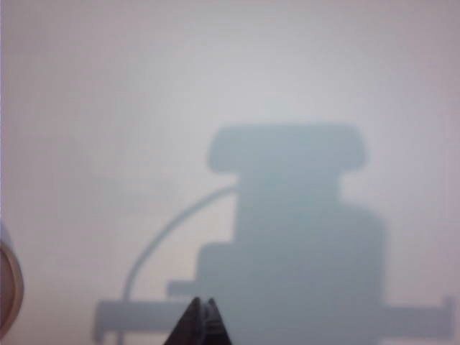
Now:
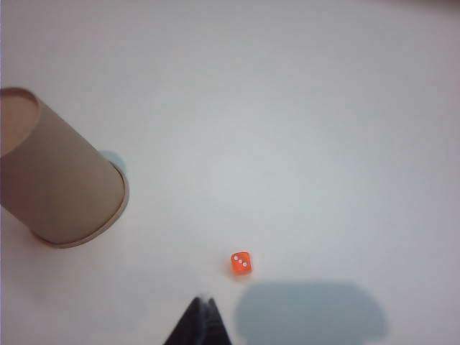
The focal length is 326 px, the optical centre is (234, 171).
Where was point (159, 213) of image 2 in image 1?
[68, 300]
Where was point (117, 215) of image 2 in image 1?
[13, 311]
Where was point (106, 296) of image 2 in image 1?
out of view
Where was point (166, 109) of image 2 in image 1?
[49, 125]
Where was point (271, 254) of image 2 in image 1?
out of view
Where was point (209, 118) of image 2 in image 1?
[116, 135]
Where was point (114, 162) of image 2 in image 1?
out of view
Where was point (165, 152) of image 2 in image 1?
[60, 201]
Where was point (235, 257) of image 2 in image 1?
out of view
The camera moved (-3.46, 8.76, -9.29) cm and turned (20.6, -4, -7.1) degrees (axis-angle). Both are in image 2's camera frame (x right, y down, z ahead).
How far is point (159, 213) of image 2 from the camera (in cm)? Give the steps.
Match in image 1: (68, 300)
Lens distortion: small
Without the rotation = (68, 300) rotated by (-20.6, 4, 7.1) degrees = (36, 429)
Disparity in y = 429 - 213 = 216 px
Pixels from centre = 429 - 171 = 258 px
Depth = (focal length × move down - pixels from centre × move ahead) / disparity = (326 × 8.76 - 258 × (-9.29)) / 216 = (2855.76 - (-2396.82)) / 216 = 5252.58 / 216 = 24.3 cm
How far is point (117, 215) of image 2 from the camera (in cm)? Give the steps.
Match in image 1: (13, 311)
Lens distortion: small
Without the rotation = (13, 311) rotated by (-20.6, 4, 7.1) degrees = (-29, 433)
Disparity in y = 433 - 215 = 218 px
Pixels from centre = 433 - 171 = 262 px
Depth = (focal length × move down - pixels from centre × move ahead) / disparity = (326 × 8.76 - 262 × (-9.29)) / 218 = (2855.76 - (-2433.98)) / 218 = 5289.74 / 218 = 24.3 cm
